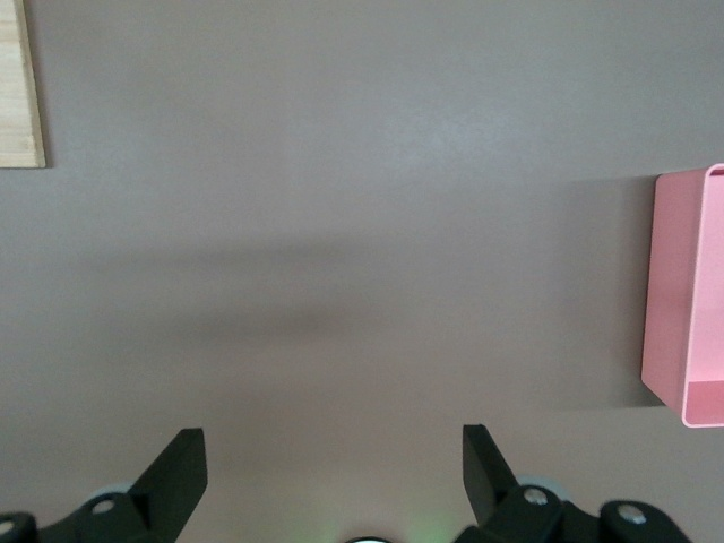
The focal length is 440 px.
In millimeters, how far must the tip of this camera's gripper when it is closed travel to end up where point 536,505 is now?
82

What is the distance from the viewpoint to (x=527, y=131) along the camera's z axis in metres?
0.571

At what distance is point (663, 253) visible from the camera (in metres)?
0.575

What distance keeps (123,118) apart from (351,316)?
0.403 m

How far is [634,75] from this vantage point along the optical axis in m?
0.555

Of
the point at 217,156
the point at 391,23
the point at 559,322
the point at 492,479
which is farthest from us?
the point at 559,322

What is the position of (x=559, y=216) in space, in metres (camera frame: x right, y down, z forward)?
(0.265, -0.077, 0.593)

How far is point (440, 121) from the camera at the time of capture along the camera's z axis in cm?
57.1

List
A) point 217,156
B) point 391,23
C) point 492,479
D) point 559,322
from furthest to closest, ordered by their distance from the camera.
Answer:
1. point 559,322
2. point 217,156
3. point 391,23
4. point 492,479

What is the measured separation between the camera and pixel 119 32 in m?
0.552

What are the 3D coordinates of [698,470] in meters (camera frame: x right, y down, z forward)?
(0.514, 0.303, 0.669)

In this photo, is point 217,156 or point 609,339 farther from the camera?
point 609,339

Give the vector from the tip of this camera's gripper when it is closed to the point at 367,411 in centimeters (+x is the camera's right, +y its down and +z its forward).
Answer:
(1.4, 14.7, 49.2)

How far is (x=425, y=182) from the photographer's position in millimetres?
587

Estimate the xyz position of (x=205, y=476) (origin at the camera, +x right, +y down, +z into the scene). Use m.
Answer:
(-0.057, 0.073, 0.155)

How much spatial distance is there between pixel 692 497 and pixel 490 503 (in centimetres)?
79.2

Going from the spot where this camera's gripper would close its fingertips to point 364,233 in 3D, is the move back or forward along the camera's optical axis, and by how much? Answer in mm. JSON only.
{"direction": "forward", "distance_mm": 438}

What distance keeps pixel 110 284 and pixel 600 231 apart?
0.690m

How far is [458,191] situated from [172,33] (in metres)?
0.421

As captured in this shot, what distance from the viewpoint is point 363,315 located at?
24.61 inches

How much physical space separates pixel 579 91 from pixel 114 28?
1.970 ft

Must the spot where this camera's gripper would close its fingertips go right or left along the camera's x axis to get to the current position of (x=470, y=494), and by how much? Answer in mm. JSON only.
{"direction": "right", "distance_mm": 45}

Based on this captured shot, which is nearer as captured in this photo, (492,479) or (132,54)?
(492,479)

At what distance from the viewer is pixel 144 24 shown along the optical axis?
0.550m

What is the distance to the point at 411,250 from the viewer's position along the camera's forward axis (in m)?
0.606

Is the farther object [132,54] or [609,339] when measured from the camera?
[609,339]

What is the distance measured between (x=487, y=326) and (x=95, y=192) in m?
0.575
